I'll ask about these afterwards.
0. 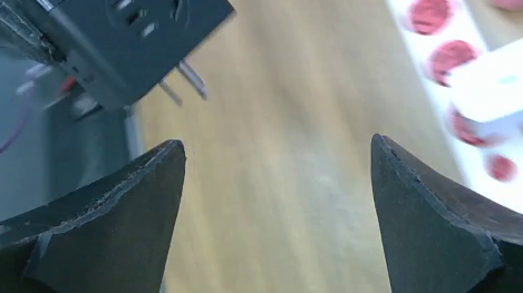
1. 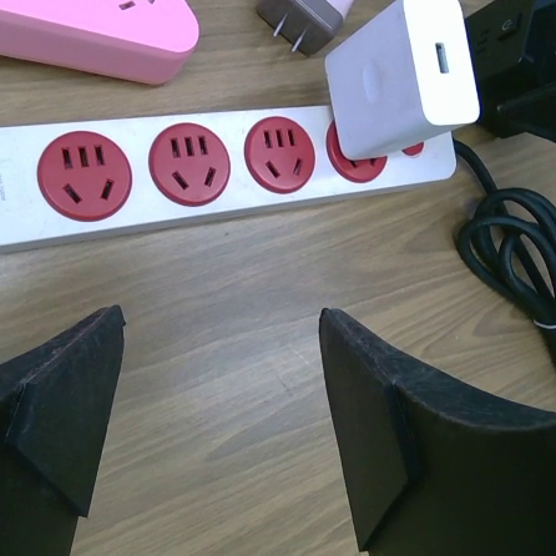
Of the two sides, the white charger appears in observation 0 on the right.
